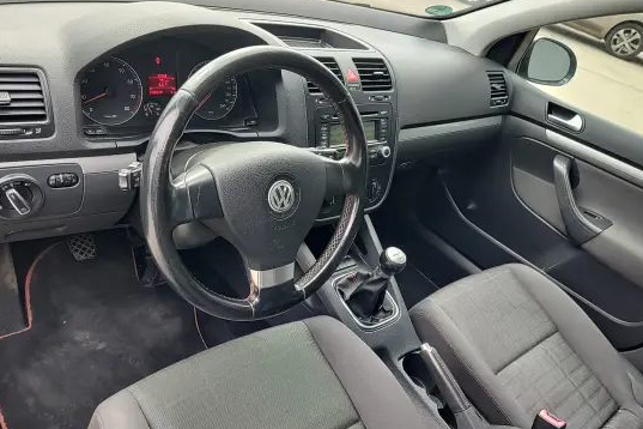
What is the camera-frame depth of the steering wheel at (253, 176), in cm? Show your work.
Edges: (253, 46), (253, 321)
True span across the view ≈ 38.3 cm
Span in the image = 321 − 46 = 275 px
Focal length ≈ 510 px
Distance = focal length × true span / span in the image = 510 × 38.3 / 275 = 71.0 cm
